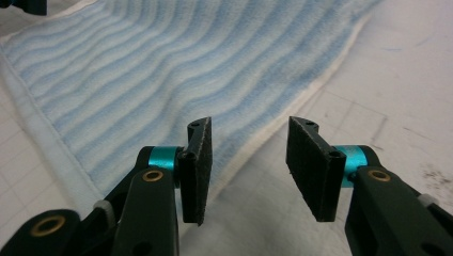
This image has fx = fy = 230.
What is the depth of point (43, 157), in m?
0.15
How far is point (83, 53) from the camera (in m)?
0.20
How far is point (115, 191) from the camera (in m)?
0.07
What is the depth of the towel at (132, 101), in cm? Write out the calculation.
Physical size: about 22.7 cm
Edges: (24, 118), (334, 70)
Size in pixels = sqrt((334 - 24)^2 + (118 - 70)^2) = 314 px
Depth = focal length * physical size / size in pixels = 230 * 22.7 / 314 = 16.6 cm
